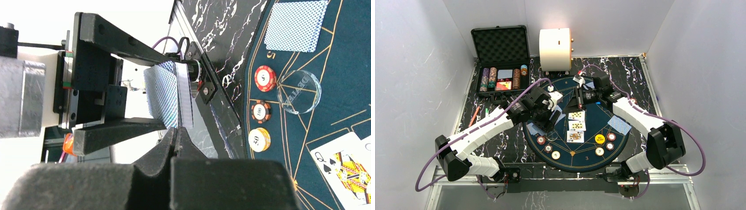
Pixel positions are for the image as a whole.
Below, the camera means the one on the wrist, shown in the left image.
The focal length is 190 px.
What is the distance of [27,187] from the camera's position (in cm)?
3.0

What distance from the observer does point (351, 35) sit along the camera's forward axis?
21.8 cm

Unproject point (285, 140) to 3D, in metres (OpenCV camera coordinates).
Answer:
(0.158, 0.057, 0.302)

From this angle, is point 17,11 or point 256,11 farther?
point 17,11

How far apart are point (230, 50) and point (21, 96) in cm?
39.7

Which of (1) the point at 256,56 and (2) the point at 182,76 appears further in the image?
(1) the point at 256,56

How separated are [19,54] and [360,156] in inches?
12.44

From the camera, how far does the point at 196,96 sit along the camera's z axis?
58.7 cm

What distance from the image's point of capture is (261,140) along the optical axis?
33.2 centimetres

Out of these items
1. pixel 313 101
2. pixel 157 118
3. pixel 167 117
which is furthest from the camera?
pixel 313 101

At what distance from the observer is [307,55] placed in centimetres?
26.6

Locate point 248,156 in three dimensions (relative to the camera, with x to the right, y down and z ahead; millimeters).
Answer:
(125, 103, 383)

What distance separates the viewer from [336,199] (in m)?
0.24

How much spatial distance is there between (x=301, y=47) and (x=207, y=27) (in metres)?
0.30

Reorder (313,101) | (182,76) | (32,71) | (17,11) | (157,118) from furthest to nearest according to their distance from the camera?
1. (17,11)
2. (313,101)
3. (157,118)
4. (182,76)
5. (32,71)

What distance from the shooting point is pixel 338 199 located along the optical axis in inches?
9.26

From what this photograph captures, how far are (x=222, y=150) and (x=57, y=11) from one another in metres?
0.66

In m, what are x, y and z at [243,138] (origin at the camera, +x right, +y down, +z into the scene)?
(0.119, 0.069, 0.392)

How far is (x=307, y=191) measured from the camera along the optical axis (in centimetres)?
27.1

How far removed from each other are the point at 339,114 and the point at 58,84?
300 mm

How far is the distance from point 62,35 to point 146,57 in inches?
25.42

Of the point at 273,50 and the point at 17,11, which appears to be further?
the point at 17,11

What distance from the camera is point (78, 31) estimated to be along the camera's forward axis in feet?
0.49
